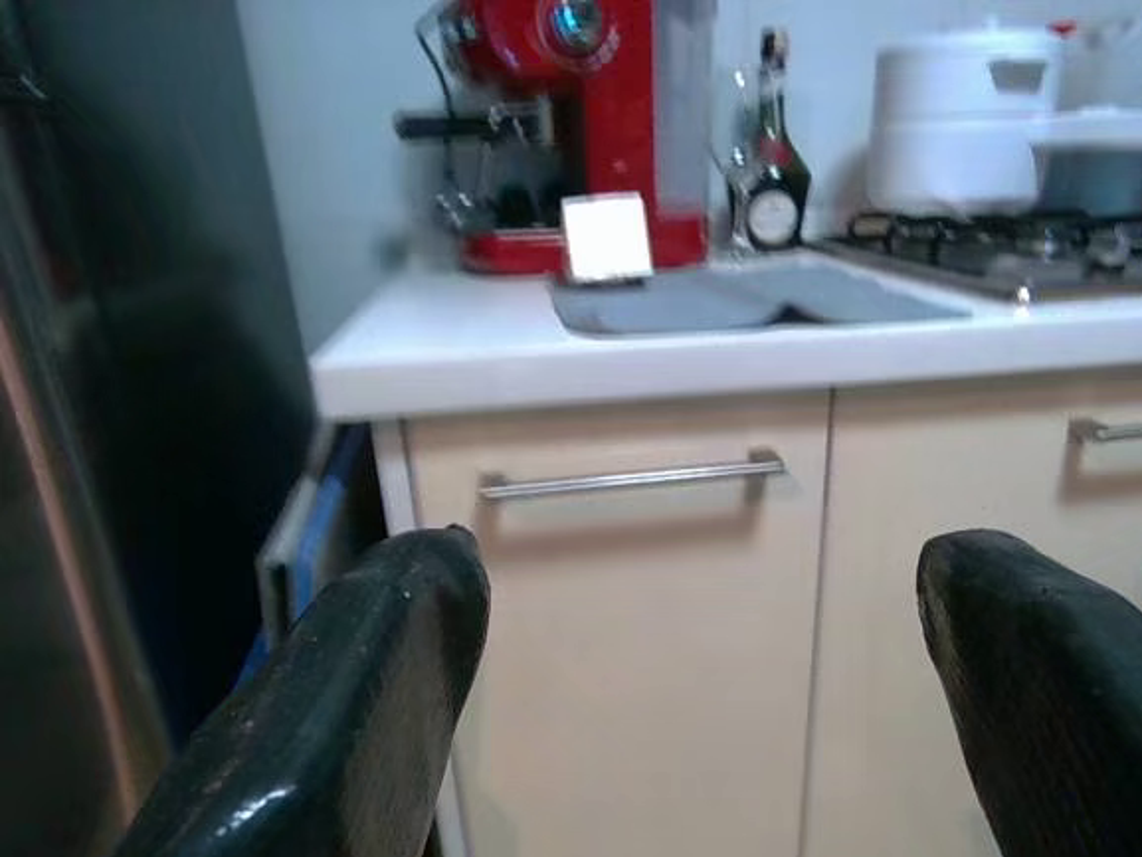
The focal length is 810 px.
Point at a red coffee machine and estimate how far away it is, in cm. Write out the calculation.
Pixel: (600, 80)
Opposite edges: (400, 136), (707, 136)
Size in the image = 707 - 400 = 307 px
Physical size ~ 32.6 cm
Distance from the camera = focal length * physical size / size in the image = 810 * 32.6 / 307 = 86.0 cm
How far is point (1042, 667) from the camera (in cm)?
7.3
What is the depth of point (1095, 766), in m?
0.06
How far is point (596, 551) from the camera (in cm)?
58.1
